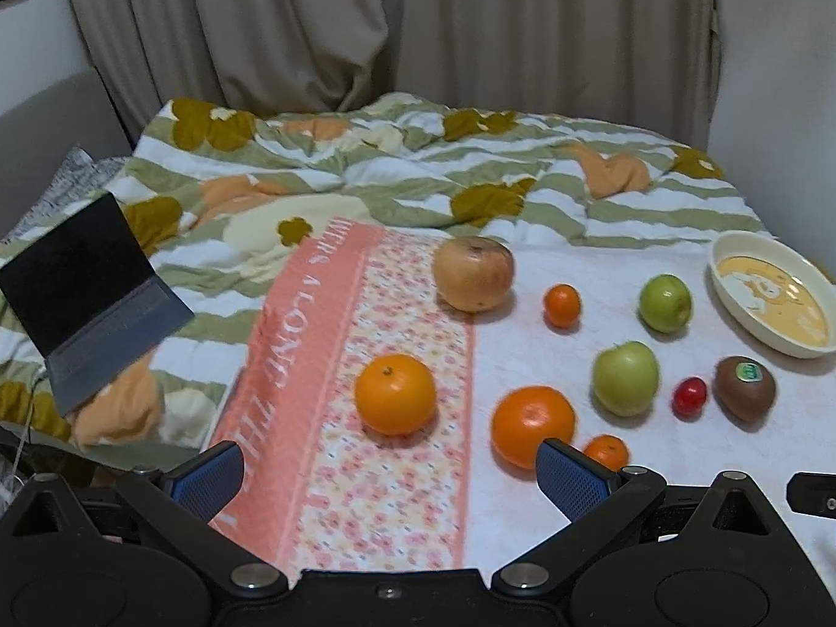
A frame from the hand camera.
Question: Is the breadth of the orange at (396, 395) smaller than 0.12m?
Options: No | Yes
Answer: Yes

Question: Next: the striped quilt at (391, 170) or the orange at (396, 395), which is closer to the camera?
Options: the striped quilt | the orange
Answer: the orange

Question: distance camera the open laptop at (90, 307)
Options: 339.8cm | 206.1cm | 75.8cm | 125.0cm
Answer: 75.8cm

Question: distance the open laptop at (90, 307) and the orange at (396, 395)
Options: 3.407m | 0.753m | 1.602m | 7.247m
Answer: 0.753m

